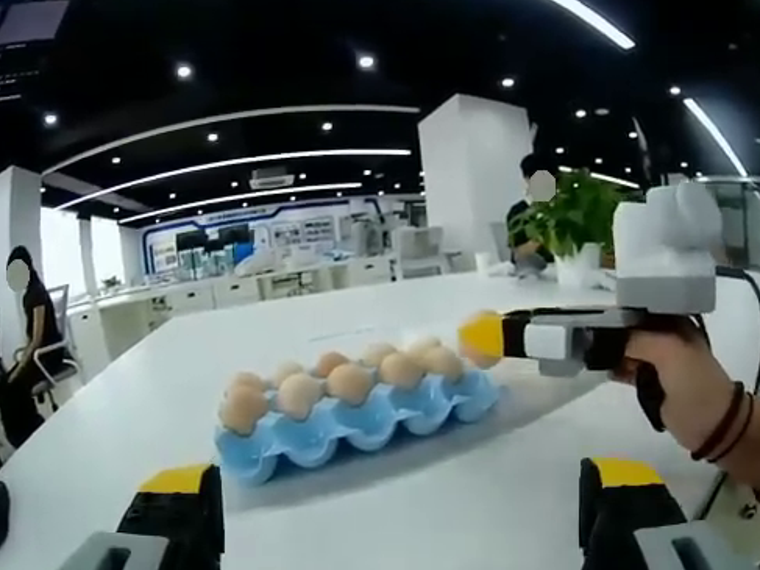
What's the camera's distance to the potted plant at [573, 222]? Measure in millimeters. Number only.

769

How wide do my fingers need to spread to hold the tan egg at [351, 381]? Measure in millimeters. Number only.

36

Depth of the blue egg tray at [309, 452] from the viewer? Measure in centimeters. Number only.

21.9

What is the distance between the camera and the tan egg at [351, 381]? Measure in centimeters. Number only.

27.3

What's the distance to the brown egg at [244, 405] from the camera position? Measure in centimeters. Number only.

24.1

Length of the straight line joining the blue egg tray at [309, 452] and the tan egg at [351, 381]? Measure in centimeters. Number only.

7.3

